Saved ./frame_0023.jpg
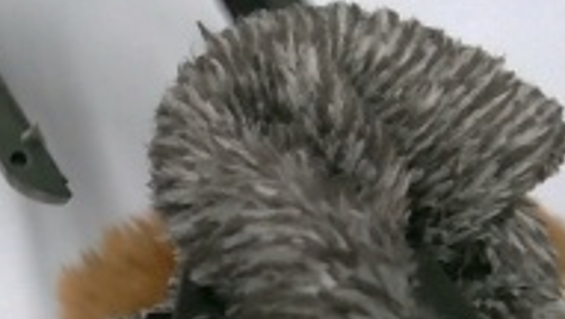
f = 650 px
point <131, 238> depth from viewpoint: 0.235 m
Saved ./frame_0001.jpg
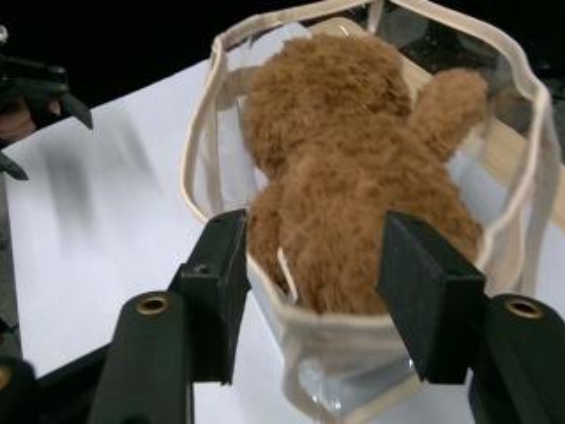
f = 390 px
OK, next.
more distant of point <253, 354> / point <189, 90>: point <189, 90>
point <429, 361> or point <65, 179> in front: point <429, 361>
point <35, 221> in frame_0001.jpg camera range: 0.459 m
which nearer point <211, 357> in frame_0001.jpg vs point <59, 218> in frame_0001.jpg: point <211, 357> in frame_0001.jpg
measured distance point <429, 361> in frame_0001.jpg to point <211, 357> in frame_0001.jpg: 0.043 m
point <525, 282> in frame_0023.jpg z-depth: 0.110 m
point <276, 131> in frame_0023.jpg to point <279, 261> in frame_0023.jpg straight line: 0.021 m
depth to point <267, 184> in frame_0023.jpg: 0.085 m
